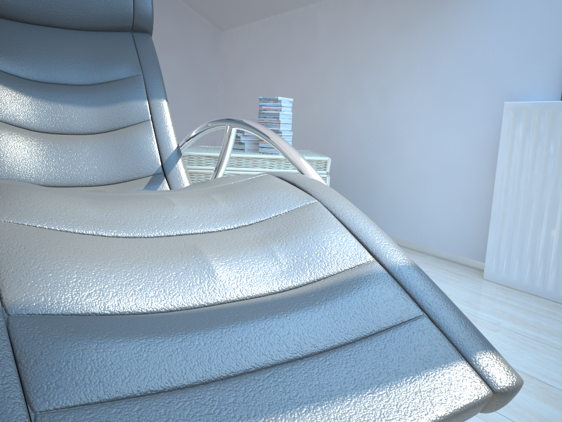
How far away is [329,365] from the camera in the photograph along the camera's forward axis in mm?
575

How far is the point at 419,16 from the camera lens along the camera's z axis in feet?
8.61

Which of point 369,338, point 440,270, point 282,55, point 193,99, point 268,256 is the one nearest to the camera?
point 369,338

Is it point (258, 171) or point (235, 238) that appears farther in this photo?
point (258, 171)

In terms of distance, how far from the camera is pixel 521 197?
207 centimetres

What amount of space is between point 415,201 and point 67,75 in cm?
187

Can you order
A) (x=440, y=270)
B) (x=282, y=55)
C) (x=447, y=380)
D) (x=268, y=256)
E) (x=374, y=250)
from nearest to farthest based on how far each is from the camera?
(x=447, y=380)
(x=268, y=256)
(x=374, y=250)
(x=440, y=270)
(x=282, y=55)

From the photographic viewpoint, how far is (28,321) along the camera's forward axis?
498mm

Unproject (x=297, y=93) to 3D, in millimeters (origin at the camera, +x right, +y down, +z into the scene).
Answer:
(124, -867, 3602)

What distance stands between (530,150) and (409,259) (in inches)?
60.0

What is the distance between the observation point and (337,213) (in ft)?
2.87

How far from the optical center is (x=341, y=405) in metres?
0.52

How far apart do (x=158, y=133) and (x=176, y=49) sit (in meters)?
3.03

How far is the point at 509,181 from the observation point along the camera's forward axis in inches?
83.2

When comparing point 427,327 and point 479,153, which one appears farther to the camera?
point 479,153

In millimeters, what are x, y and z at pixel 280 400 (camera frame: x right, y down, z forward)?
(0, 199, 512)

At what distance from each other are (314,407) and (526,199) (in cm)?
186

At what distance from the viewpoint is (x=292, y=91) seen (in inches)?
144

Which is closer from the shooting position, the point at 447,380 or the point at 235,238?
the point at 447,380

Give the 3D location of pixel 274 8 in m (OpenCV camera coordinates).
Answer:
(-0.05, -1.54, 3.70)

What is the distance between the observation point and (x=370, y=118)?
298 centimetres

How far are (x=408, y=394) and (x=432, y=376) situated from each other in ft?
0.16

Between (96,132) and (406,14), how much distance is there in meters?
1.90
